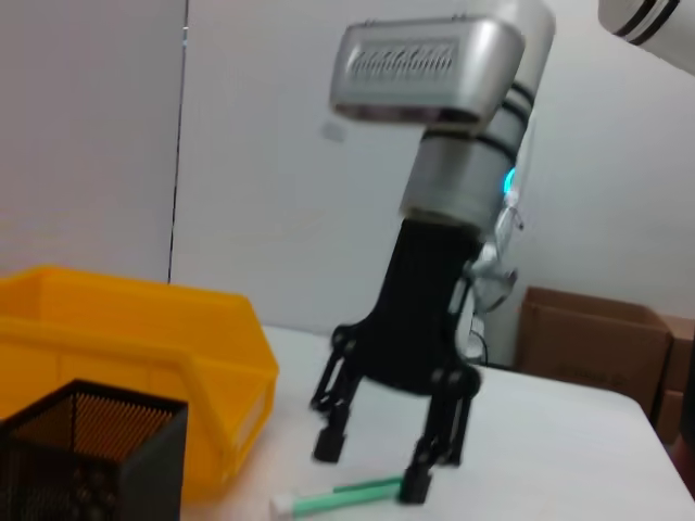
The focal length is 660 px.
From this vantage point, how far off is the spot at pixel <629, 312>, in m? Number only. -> 2.66
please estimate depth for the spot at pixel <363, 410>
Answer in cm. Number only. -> 65
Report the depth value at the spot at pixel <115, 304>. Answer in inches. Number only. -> 22
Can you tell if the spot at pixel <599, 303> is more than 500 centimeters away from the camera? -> no
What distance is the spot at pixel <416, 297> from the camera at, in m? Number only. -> 0.41
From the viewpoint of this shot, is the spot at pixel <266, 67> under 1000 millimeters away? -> yes
